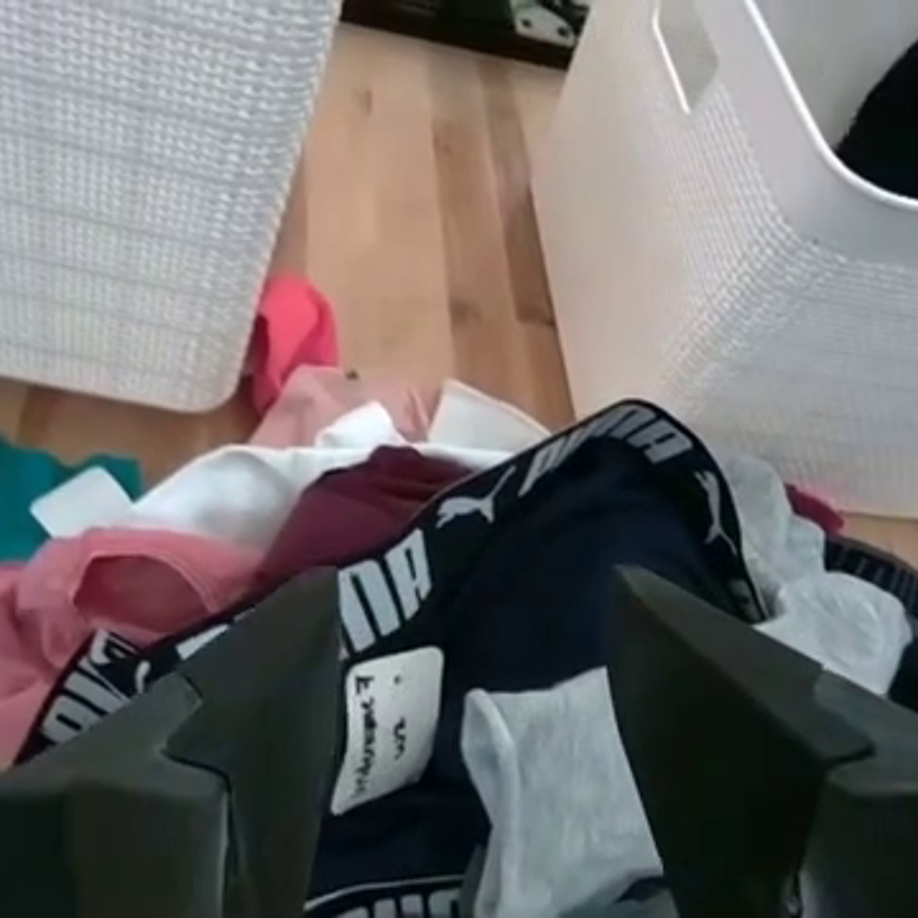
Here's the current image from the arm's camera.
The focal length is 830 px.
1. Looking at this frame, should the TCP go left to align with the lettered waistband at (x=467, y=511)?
nope
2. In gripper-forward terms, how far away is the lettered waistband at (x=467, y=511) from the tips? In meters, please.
The along-axis distance from the fingertips to the lettered waistband at (x=467, y=511) works out to 0.136 meters.
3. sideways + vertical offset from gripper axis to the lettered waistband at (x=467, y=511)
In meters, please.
To center the lettered waistband at (x=467, y=511) on the tool axis, the gripper moves 0.014 meters to the right and 0.047 meters down.
